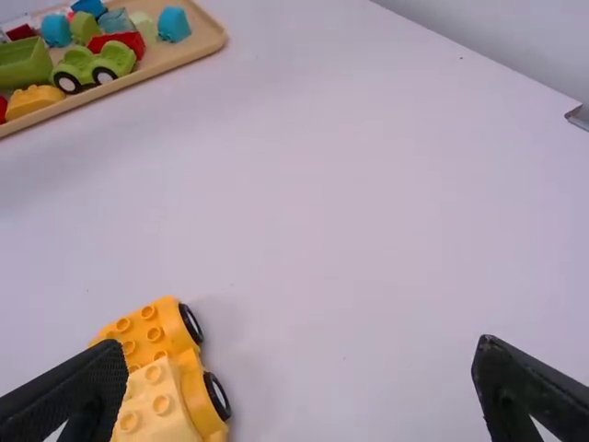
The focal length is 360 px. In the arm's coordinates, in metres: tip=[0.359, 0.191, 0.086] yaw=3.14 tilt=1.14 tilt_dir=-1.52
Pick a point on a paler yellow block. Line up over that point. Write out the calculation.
Paler yellow block: at (151, 405)
Going straight down, the gripper lands at: (325, 437)
Error right in the picture ≈ -0.081 m
Error up in the picture ≈ 0.009 m
Picture right, in the arm's axes = (cos(yaw), sin(yaw)) = (cos(3.14), sin(3.14)) = (-1.000, 0.002)
Picture up, in the arm's axes = (-sin(yaw), cos(yaw)) = (-0.002, -1.000)
Move = error right × picture right + error up × picture up = -0.081 × (-1.000, 0.002) + 0.009 × (-0.002, -1.000) = (0.081, -0.009) m
Target = tip + move = (0.359, 0.191) + (0.081, -0.009) = (0.440, 0.182) m
Length of the move = √(0.081² + (-0.009)²) = 0.081 m
Lined up before moving (within 0.02 m)? 0.081 ≥ 0.02, so no
